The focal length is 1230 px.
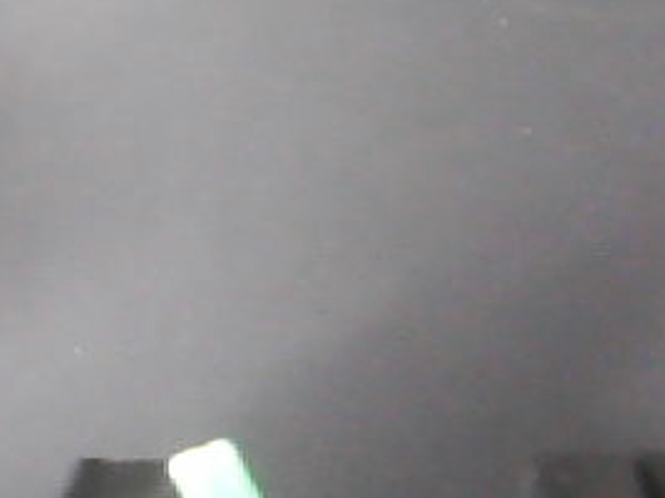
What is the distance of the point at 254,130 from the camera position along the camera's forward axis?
0.217 metres

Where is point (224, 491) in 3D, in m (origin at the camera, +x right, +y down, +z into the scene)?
(-0.009, 0.021, 0.108)

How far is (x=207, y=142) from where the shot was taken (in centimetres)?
21.8

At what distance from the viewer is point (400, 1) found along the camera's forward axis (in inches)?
8.65

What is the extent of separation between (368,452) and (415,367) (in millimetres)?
16

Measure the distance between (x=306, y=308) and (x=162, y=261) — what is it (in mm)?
27

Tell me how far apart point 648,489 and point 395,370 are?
99 millimetres

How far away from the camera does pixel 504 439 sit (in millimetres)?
193

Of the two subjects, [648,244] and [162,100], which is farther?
[162,100]

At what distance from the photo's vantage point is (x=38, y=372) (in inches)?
8.39

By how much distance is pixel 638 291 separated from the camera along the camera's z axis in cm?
19.7

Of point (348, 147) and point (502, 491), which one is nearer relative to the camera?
point (502, 491)

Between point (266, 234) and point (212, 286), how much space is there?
13 mm

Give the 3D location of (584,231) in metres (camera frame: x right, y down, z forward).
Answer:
(0.042, -0.003, 0.202)

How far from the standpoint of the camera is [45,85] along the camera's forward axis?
0.227 metres

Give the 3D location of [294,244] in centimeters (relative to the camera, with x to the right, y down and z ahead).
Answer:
(-0.7, -0.1, 21.0)

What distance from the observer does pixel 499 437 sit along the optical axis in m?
0.194

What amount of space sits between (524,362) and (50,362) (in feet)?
0.266

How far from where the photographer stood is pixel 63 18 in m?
0.229

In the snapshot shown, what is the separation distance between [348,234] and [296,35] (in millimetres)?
39
